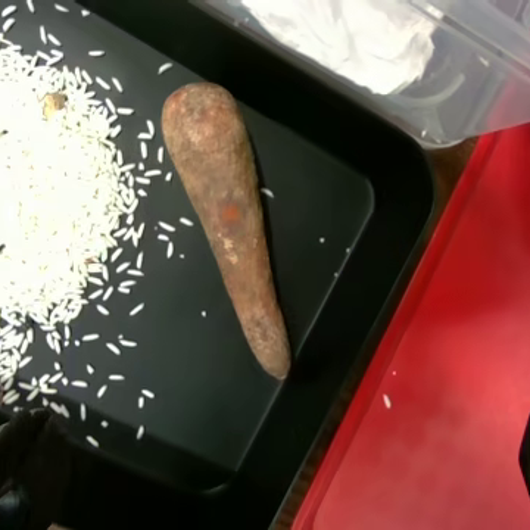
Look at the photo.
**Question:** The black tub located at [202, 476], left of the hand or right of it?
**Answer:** left

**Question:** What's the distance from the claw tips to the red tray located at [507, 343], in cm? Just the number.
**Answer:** 18.2

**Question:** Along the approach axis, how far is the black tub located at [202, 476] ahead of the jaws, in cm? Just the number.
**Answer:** 8.0

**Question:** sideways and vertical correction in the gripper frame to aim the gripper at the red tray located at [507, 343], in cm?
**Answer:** 10.9 to the right, 6.9 down

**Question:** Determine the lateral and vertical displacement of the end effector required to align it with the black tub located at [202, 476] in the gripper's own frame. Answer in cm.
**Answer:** 4.0 to the left, 10.7 down

